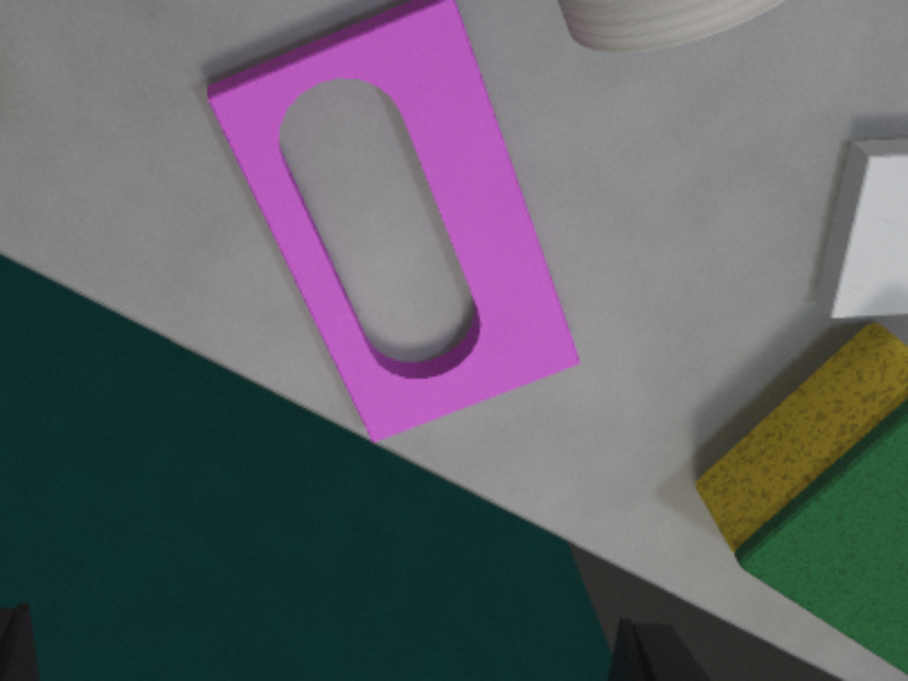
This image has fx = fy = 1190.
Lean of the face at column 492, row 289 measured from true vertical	90°
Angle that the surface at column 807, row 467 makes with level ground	87°
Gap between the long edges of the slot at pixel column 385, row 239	0.031 meters
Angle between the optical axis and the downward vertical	34°
